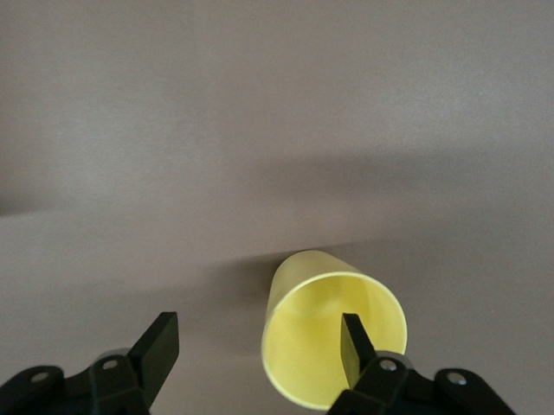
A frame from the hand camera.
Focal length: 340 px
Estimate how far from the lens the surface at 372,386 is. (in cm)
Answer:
around 9.7 centimetres
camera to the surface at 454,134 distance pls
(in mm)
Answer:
around 243 millimetres
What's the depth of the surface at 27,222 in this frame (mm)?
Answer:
around 230 millimetres
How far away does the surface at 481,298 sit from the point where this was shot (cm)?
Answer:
around 26.5 centimetres
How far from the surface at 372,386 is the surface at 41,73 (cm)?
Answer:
around 26.0 centimetres
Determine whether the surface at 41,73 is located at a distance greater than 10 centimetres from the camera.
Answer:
yes
